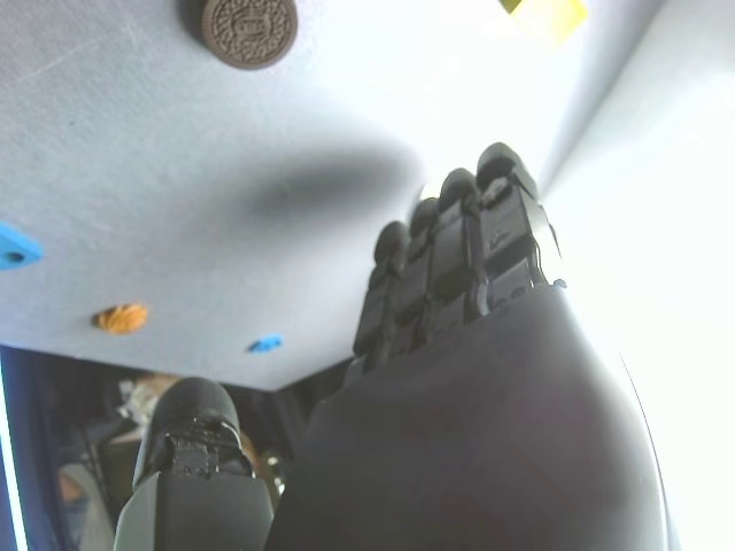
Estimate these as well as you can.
<question>How far does the camera sit from pixel (631,25)? Tell me briefly.</question>
<answer>About 30.7 centimetres.</answer>
<question>Estimate the camera's range to pixel (126,344). Tell me briefly.</question>
<answer>Its depth is about 42.2 centimetres.</answer>
<question>What's the range from the camera to pixel (118,324)? Tell me briefly.</question>
<answer>35.1 centimetres from the camera.</answer>
<question>Which one is deeper in the image, pixel (279,133) or pixel (40,506)? Tell me briefly.</question>
<answer>My answer is pixel (40,506).</answer>
<question>Give me the range from the camera to pixel (136,206). Tell me briefly.</question>
<answer>24.9 centimetres from the camera.</answer>
<question>Depth estimate for pixel (31,204), please. Tell me briefly.</question>
<answer>Close to 21.1 centimetres.</answer>
<question>how far is it pixel (136,206) to pixel (40,506)
Tell me briefly.</question>
<answer>About 50.6 centimetres, straight-line.</answer>
<question>Give the 3D distance separating pixel (631,25) and pixel (279,133). Tell me briefly.</question>
<answer>Approximately 30.2 centimetres.</answer>
